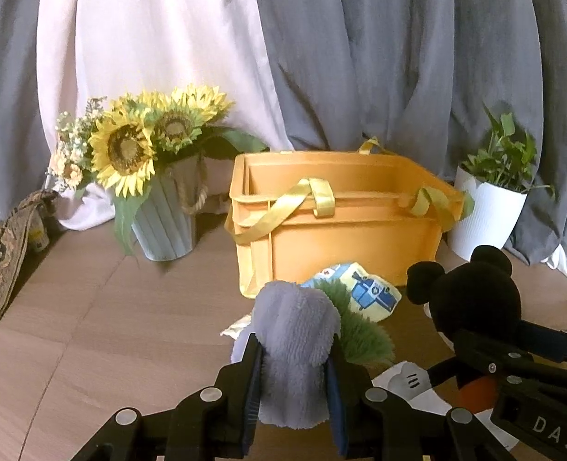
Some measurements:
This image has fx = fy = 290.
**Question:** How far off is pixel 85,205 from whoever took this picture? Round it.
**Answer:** ~0.56 metres

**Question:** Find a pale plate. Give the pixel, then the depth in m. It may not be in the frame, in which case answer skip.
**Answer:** skip

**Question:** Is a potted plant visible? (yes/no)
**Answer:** Yes

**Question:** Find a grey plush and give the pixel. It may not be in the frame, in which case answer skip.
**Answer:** 294,347

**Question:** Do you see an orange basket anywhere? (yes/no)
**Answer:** Yes

